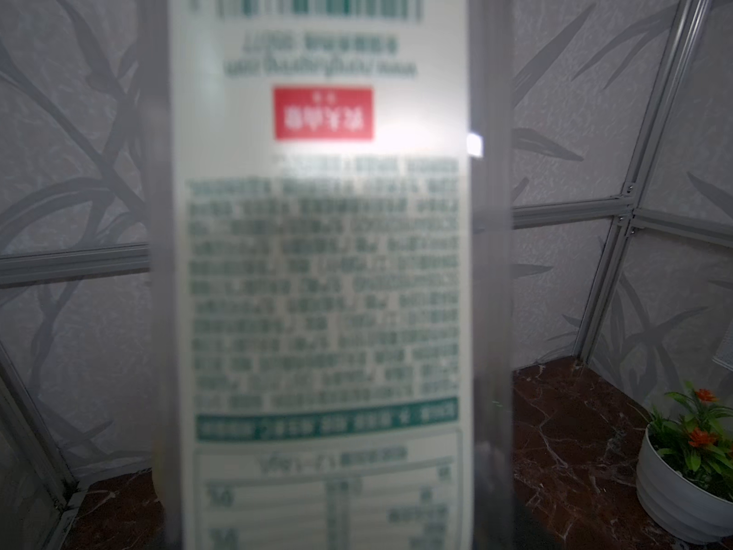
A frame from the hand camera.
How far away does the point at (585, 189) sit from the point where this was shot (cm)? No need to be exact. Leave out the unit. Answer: 69
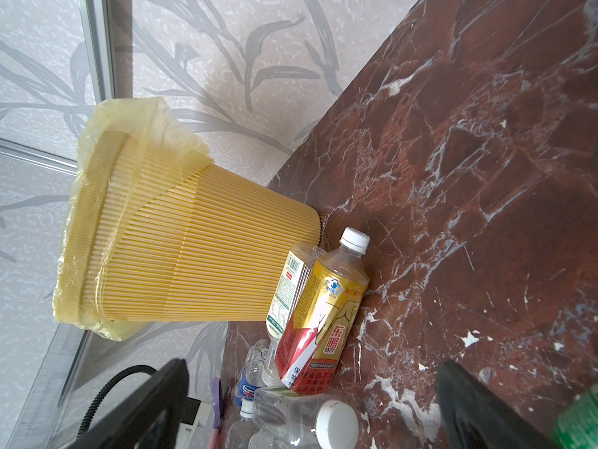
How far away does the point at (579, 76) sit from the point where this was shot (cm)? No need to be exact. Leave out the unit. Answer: 17
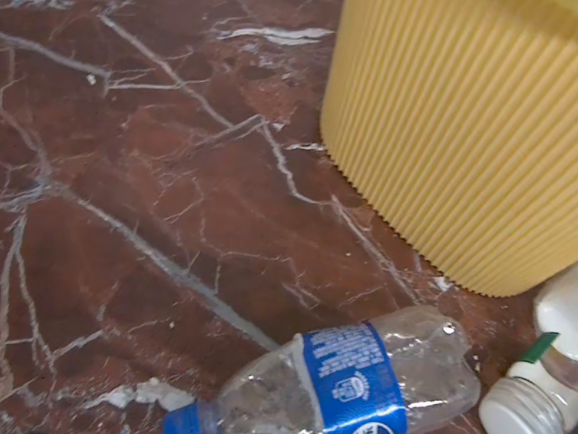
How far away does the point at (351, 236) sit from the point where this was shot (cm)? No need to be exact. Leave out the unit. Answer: 35
